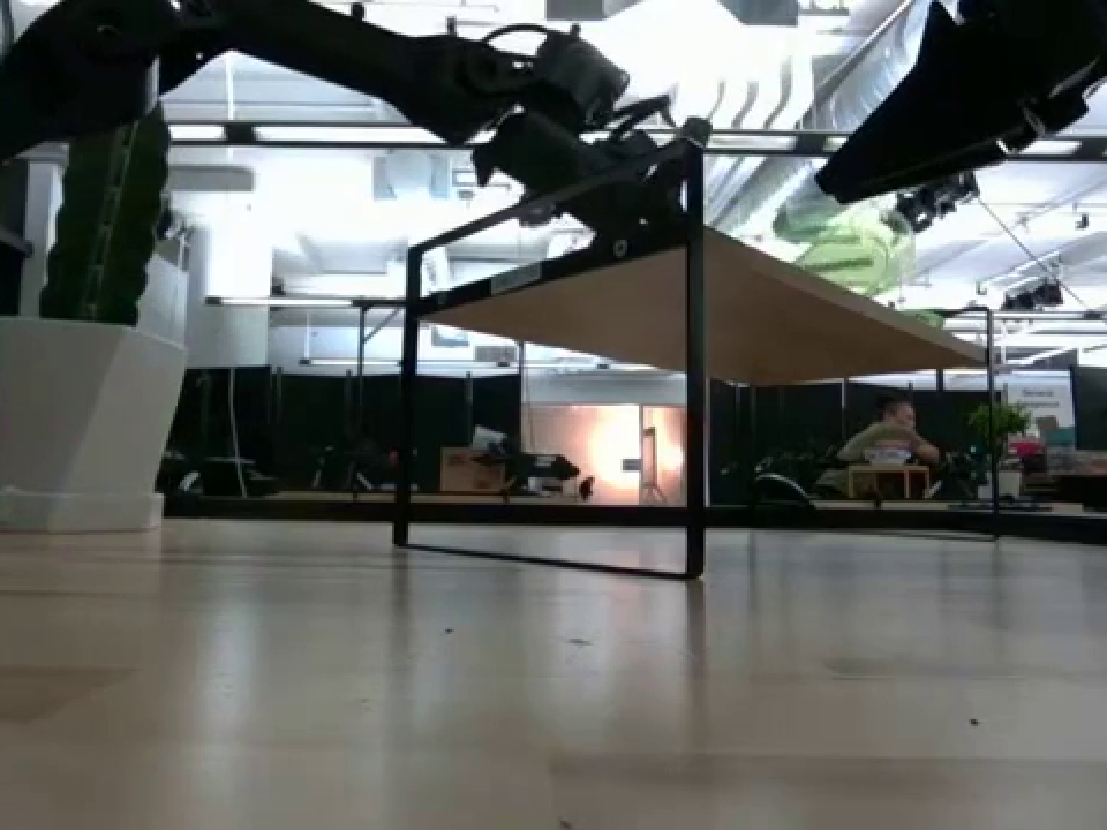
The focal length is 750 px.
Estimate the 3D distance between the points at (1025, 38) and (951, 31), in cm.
4.0
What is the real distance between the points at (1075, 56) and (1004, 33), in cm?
2.3
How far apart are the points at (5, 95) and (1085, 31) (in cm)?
51.9
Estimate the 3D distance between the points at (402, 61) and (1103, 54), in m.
0.431
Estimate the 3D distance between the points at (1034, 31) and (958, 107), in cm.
5.8
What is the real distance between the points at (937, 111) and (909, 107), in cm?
1.1
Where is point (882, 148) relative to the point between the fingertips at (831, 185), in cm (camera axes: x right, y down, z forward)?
0.1, -0.2, -4.6
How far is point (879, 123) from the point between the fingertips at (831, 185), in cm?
5.0
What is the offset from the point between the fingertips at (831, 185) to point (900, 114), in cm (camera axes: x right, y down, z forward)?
0.5, -1.4, -5.3
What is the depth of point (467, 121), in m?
0.583
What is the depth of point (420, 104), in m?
0.574
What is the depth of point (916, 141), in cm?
31.4
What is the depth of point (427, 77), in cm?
55.1
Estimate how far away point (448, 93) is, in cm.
55.5
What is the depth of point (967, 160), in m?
0.367
